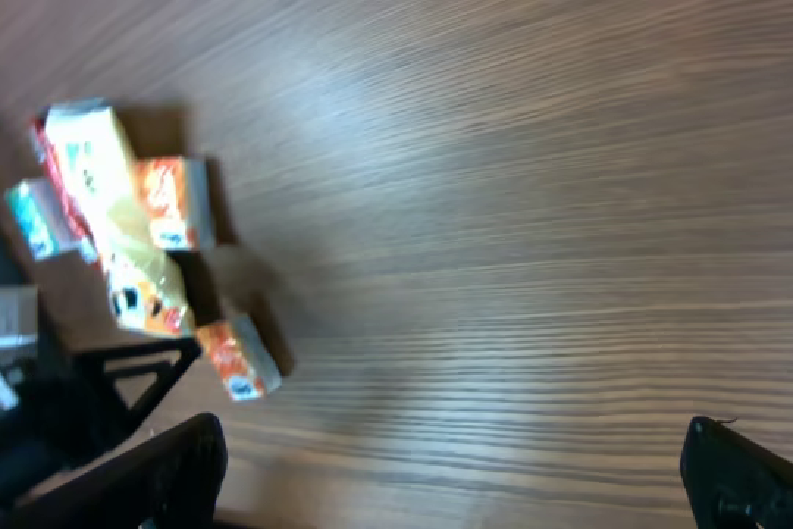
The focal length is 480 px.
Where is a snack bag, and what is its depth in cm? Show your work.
Pixel: (169, 177)
Opposite edges: (167, 158), (181, 249)
Size in pixels = √((181 − 167)² + (249 − 158)²) = 92 px
True size ≈ 7.3 cm
Distance from the camera = focal length × true size ÷ size in pixels = 480 × 7.3 ÷ 92 = 38.1 cm
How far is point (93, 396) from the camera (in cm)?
29.5
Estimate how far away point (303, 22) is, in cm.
31.4
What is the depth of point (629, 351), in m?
0.293
